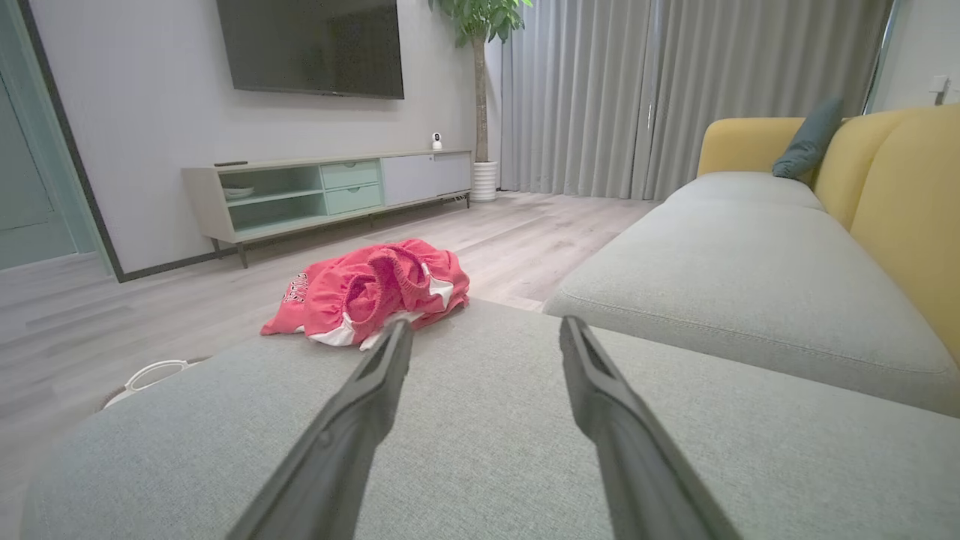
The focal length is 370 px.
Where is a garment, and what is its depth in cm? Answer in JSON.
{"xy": [372, 292], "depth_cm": 42.6}
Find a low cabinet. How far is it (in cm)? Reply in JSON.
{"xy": [331, 187], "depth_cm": 222.9}
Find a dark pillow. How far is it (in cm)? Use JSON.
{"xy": [810, 139], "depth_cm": 176.3}
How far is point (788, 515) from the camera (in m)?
0.205
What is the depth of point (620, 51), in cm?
324.2
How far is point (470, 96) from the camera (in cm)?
349.5
